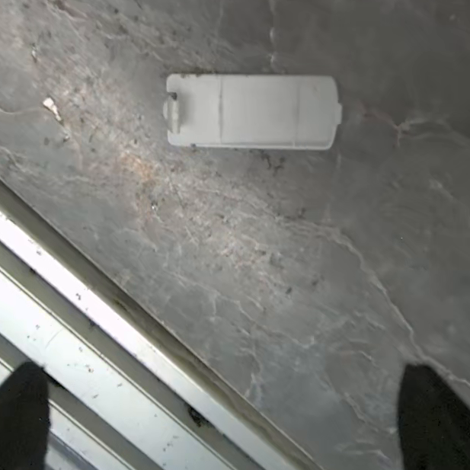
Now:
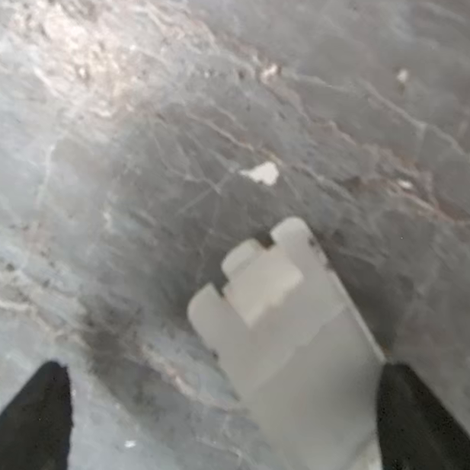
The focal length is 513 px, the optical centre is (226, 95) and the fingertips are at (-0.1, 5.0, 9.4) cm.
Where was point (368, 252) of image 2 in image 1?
out of view
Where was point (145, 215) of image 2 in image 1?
out of view
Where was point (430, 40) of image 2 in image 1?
out of view
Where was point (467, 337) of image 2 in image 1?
[366, 17]
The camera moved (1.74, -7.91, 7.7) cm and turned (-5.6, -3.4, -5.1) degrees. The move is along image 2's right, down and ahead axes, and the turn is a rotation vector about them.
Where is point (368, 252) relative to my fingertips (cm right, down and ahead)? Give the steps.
Same point in image 1: out of view, so can't triangulate
Depth ≈ 9.1 cm
Right of the camera ≈ 2.5 cm
Down from the camera ≈ 2.6 cm
Offset = (right, down, depth) - fingertips = (2.5, 2.6, 9.1) - (-0.1, 5.0, 9.4) = (2.6, -2.4, -0.3) cm
Would closing now pinch that exact spot? no
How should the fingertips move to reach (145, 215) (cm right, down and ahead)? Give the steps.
Same point in image 1: out of view, so can't triangulate
Depth ≈ 9.3 cm
Right of the camera ≈ -1.5 cm
Down from the camera ≈ 2.0 cm
Offset = (right, down, depth) - fingertips = (-1.5, 2.0, 9.3) - (-0.1, 5.0, 9.4) = (-1.4, -3.0, -0.1) cm
Would closing now pinch that exact spot? no
